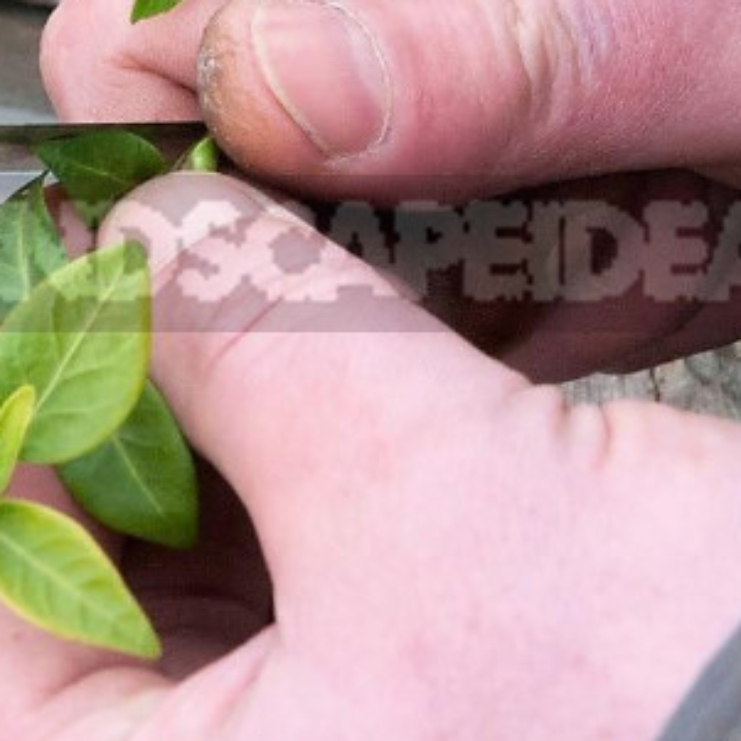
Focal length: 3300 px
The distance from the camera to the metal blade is 37 cm.
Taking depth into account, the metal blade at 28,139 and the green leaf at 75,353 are 4 cm apart.
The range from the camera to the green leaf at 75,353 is 33 cm.
